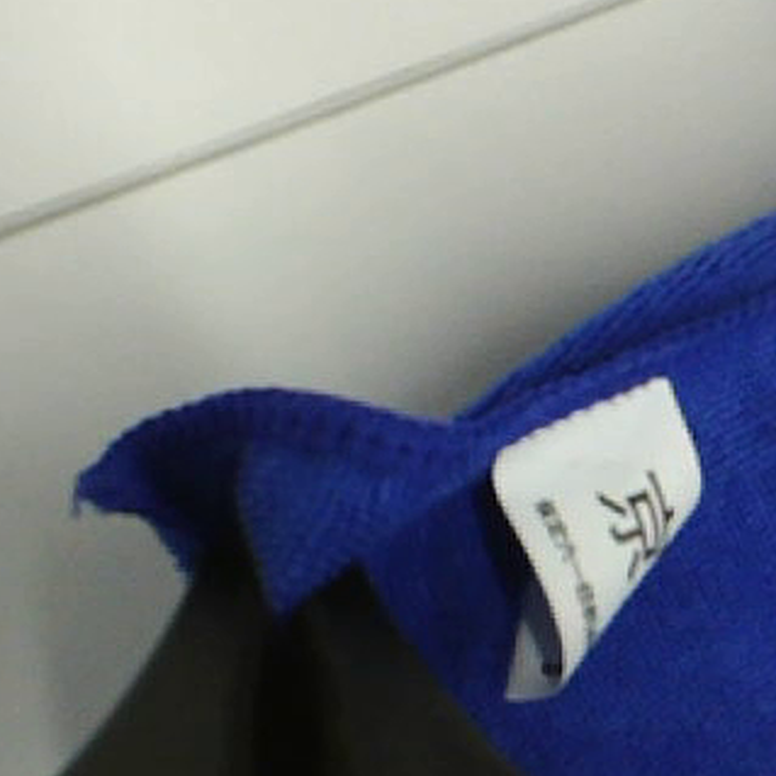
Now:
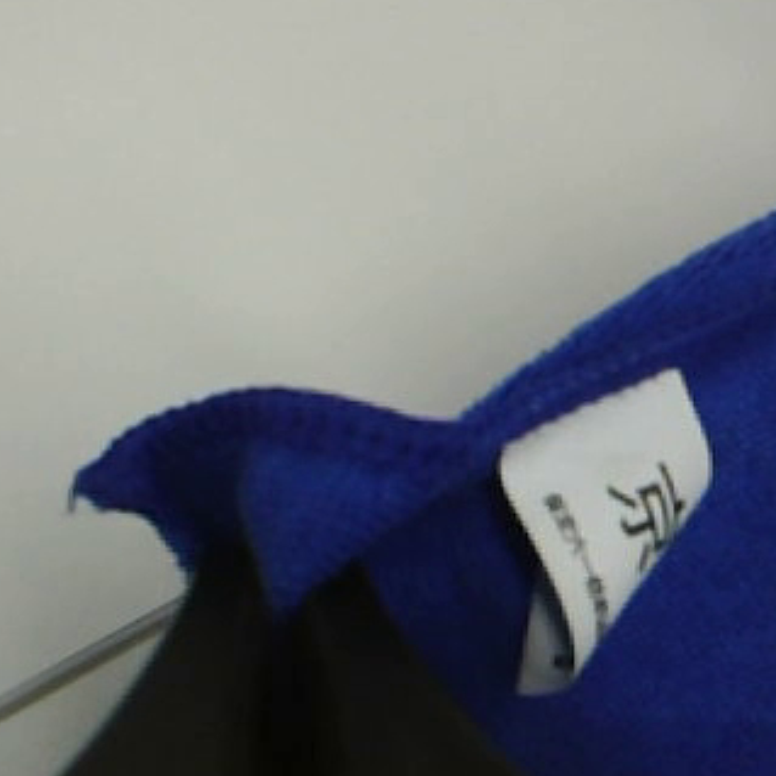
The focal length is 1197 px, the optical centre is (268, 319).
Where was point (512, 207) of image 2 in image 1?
out of view
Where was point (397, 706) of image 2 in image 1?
on the gripper
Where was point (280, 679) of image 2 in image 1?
on the gripper
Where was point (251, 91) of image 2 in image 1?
out of view
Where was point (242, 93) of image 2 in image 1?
out of view
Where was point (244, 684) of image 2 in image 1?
on the gripper
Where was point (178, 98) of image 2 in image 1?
out of view
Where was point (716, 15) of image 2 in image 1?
out of view
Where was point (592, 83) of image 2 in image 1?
out of view
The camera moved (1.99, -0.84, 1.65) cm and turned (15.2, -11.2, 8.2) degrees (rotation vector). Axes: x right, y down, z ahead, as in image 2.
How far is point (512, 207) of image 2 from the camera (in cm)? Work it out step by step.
In image 1: out of view, so can't triangulate
Depth by eye ≈ 25.2 cm
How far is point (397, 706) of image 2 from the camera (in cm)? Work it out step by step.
In image 1: it moves with the camera, so can't triangulate
Depth by eye ≈ 8.7 cm
